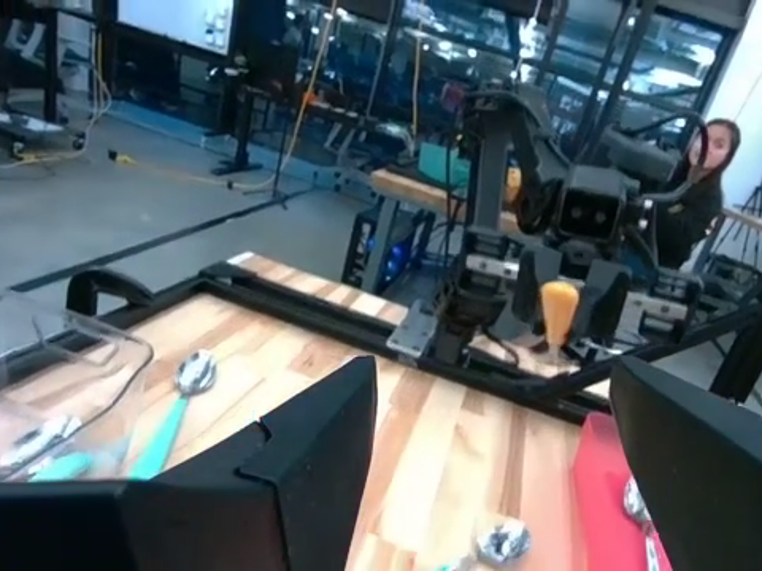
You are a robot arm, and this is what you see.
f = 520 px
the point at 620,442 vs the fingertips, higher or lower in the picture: Lower.
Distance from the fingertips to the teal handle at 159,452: 17.1 inches.
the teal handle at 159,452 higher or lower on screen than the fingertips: Lower.
